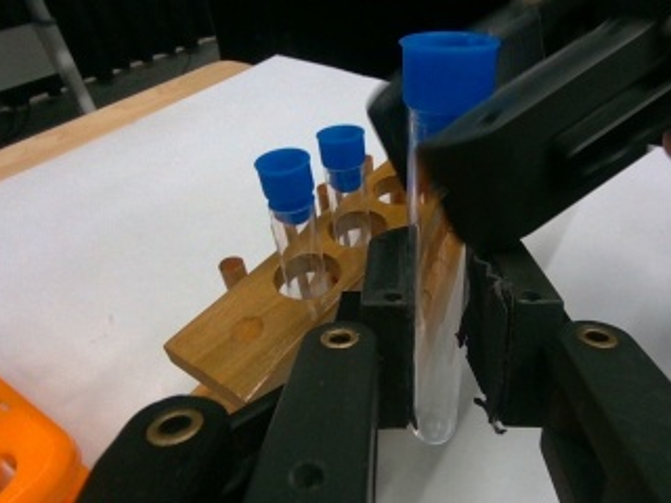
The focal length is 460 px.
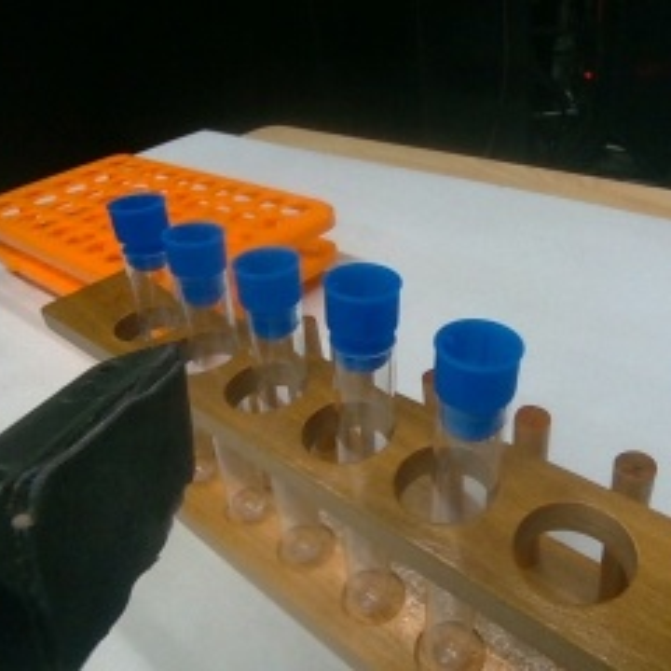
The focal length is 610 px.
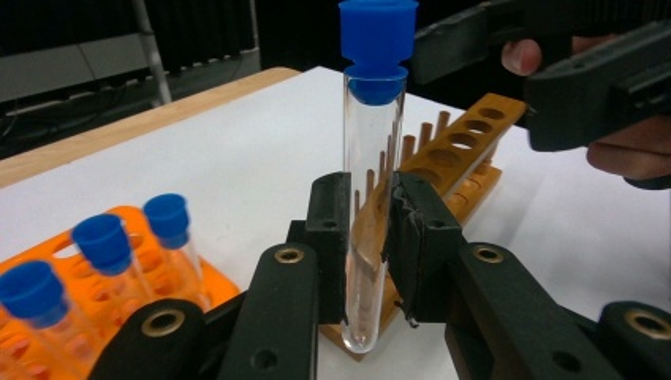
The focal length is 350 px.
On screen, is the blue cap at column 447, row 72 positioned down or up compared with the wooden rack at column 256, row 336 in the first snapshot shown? up
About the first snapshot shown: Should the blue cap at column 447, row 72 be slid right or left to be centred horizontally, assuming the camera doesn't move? left
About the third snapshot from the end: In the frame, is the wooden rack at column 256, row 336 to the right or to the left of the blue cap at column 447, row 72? left
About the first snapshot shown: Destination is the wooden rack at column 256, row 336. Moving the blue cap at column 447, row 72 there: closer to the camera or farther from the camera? farther
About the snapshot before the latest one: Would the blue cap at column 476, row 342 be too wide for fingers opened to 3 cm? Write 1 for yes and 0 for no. 0
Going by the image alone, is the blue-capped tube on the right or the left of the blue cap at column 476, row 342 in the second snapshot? left
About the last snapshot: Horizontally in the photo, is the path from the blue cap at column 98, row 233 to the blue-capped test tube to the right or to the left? right
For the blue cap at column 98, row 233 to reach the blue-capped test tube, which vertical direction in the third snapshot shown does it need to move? up
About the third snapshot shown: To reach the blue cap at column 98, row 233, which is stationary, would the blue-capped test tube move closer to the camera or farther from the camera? farther
